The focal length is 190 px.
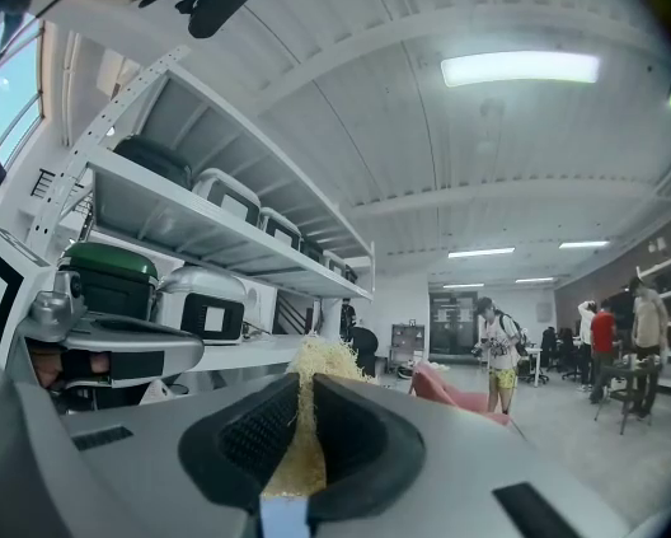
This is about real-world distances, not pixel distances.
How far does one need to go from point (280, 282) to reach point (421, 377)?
4.078ft

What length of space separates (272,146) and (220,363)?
85.1 cm

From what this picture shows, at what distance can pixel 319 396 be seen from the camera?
0.095 metres

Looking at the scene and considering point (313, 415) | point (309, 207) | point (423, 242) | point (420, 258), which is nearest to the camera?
point (313, 415)

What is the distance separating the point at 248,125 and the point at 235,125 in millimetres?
50

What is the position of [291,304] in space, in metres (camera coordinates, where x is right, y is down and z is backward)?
(-1.127, 0.923, -4.813)

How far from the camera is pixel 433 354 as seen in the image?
15.698 feet

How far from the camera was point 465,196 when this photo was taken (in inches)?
84.52

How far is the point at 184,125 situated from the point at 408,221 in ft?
10.313

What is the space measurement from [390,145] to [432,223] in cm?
171.5

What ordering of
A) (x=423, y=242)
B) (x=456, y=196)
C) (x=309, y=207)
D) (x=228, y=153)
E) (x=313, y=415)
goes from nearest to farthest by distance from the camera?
(x=313, y=415)
(x=228, y=153)
(x=309, y=207)
(x=456, y=196)
(x=423, y=242)

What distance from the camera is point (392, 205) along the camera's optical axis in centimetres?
258.6

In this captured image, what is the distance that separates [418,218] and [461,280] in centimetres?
308.9

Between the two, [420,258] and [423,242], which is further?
[420,258]

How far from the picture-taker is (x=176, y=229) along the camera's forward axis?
591 mm

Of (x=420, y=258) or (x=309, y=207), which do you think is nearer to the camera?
(x=309, y=207)

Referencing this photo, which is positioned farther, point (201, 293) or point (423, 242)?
point (423, 242)

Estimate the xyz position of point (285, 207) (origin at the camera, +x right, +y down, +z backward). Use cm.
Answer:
(-31.7, -39.7, -118.5)

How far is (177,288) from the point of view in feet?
1.524

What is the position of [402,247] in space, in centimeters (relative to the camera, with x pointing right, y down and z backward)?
(141.9, -46.2, -404.6)

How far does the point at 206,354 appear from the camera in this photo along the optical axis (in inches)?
16.33

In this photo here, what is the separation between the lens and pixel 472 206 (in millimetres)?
2520

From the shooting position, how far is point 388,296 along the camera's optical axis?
5.058 meters
